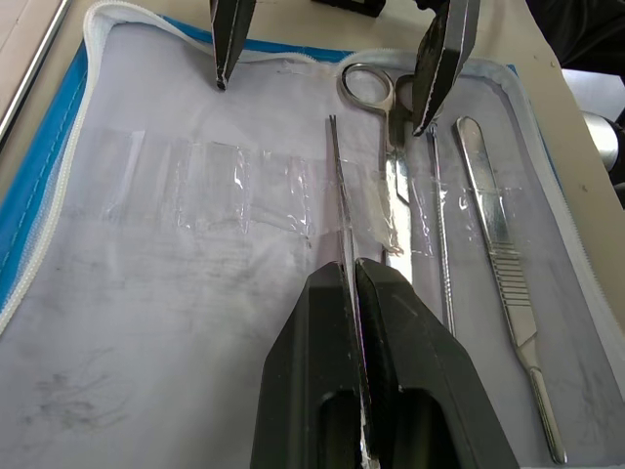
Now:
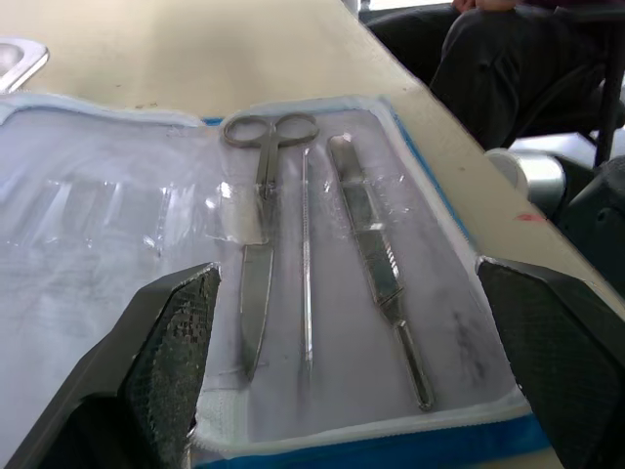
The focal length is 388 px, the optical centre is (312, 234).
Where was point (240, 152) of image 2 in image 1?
[365, 121]
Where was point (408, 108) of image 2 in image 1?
[533, 84]
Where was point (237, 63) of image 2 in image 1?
out of view
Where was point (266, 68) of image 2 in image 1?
out of view
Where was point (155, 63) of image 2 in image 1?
out of view
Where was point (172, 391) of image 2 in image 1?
on the gripper
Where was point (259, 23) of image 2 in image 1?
out of view
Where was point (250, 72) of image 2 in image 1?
out of view
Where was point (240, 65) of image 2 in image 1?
out of view
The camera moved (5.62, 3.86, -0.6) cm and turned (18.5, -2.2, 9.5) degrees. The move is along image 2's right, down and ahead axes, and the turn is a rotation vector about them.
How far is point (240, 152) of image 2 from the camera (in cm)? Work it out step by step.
In image 1: (365, 121)
Lens distortion: small
Without the rotation = (365, 121) rotated by (-18.5, 2.2, -9.5) degrees = (369, 240)
Parallax in x = 369 - 240 = 129 px
Pixels from centre = 369 - 312 = 57 px
Depth = (focal length · move right - pixels from centre · move ahead) / parallax = (388 · 5.62 - 57 · (-0.6)) / 129 = (2180.56 - (-34.2)) / 129 = 2214.76 / 129 = 17.2 cm
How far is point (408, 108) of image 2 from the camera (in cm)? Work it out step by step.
In image 1: (533, 84)
Lens distortion: small
Without the rotation = (533, 84) rotated by (-18.5, 2.2, -9.5) degrees = (518, 181)
Parallax in x = 518 - 408 = 110 px
Pixels from centre = 518 - 312 = 206 px
Depth = (focal length · move right - pixels from centre · move ahead) / parallax = (388 · 5.62 - 206 · (-0.6)) / 110 = (2180.56 - (-123.6)) / 110 = 2304.16 / 110 = 20.9 cm
